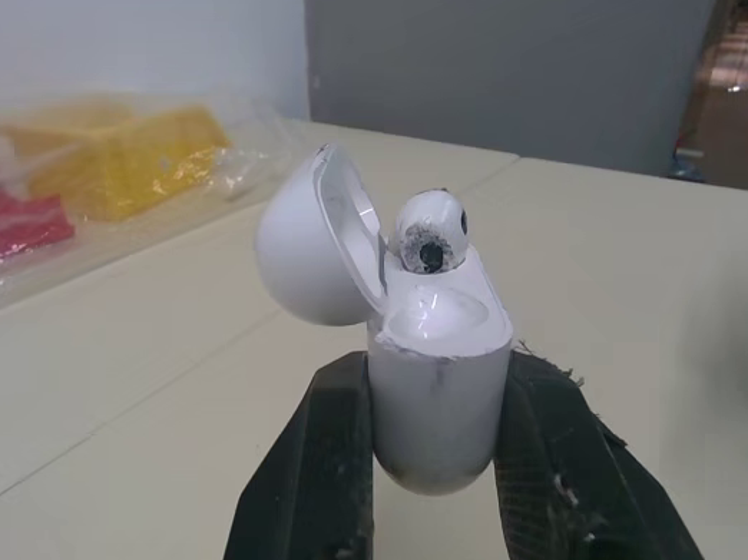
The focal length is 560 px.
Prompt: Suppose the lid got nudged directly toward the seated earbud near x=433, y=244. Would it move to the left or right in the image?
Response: Right.

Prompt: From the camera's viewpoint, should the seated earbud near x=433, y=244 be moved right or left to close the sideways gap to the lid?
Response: Left.

